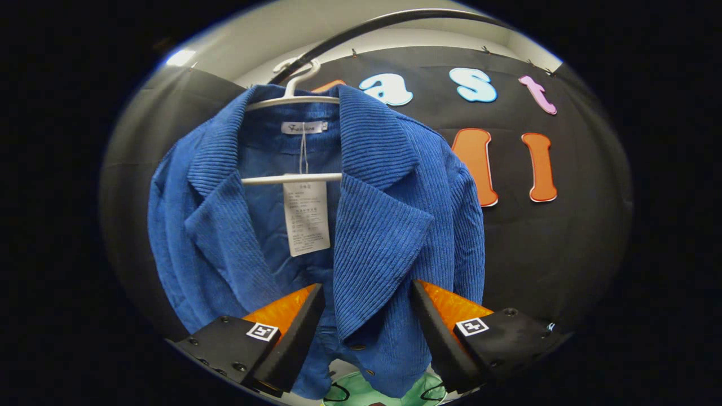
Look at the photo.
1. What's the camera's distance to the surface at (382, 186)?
Close to 0.13 m.
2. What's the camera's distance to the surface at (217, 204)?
Close to 0.11 m.
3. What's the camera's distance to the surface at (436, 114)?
Close to 0.54 m.
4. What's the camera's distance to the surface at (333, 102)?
Close to 0.16 m.
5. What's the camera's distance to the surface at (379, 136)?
Close to 0.14 m.
